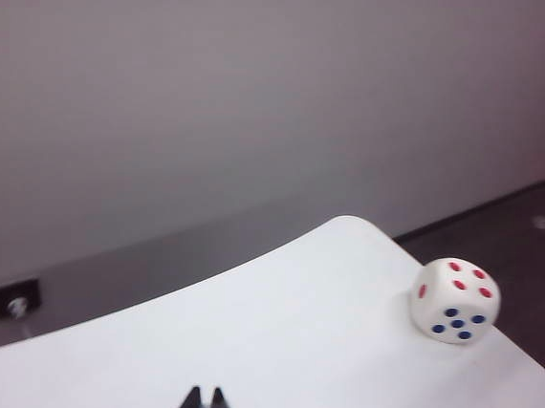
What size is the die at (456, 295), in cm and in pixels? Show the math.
True size ~ 10.8 cm
Endpoints: (438, 339), (471, 264)
Size in pixels = sqrt((471 - 438)**2 + (339 - 264)**2) = 82 px
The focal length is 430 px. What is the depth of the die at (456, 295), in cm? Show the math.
Depth = focal length * true size / size in pixels = 430 * 10.8 / 82 = 56.6 cm
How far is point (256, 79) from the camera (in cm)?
84.1
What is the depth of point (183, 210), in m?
0.96
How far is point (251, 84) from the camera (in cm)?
84.2
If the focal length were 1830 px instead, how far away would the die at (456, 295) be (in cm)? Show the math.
Depth = focal length * true size / size in pixels = 1830 * 10.8 / 82 = 241.0 cm
